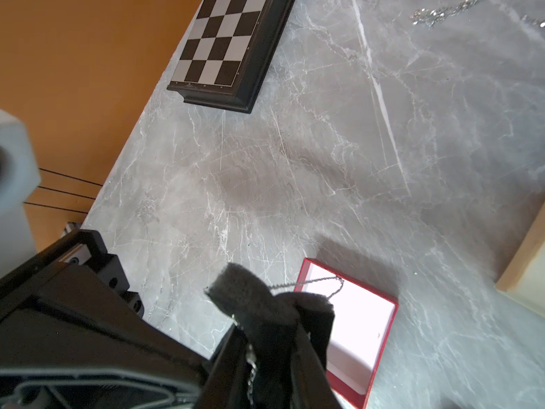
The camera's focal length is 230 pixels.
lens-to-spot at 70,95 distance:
416mm
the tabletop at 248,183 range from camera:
304mm
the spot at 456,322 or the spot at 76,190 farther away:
The spot at 76,190
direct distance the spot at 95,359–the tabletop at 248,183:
237mm
